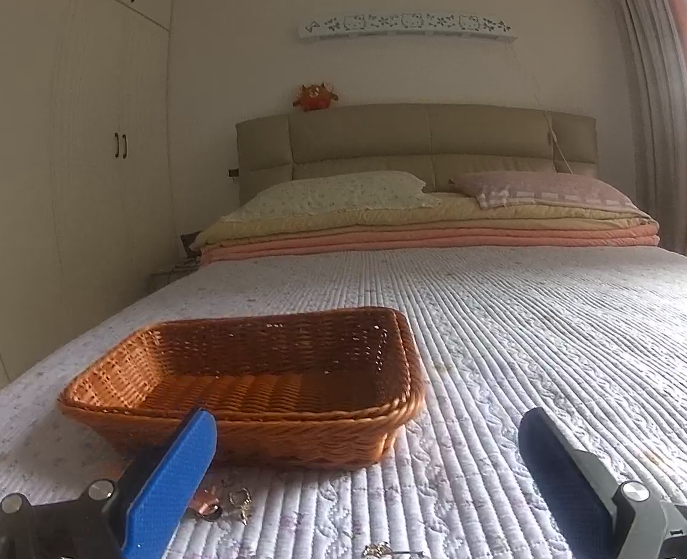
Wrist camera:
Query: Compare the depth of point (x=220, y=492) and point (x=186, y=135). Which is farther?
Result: Point (x=186, y=135).
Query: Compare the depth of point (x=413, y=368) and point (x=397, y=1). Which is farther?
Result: Point (x=397, y=1).
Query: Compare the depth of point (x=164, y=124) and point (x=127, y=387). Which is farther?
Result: Point (x=164, y=124).
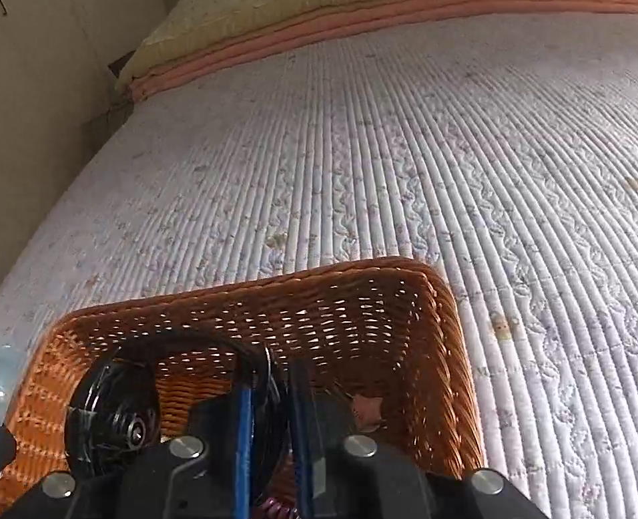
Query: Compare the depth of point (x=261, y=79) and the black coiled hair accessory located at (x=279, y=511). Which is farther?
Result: Point (x=261, y=79).
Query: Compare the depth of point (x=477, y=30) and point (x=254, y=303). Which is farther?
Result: Point (x=477, y=30).
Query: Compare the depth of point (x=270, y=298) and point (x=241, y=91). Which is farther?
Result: Point (x=241, y=91).
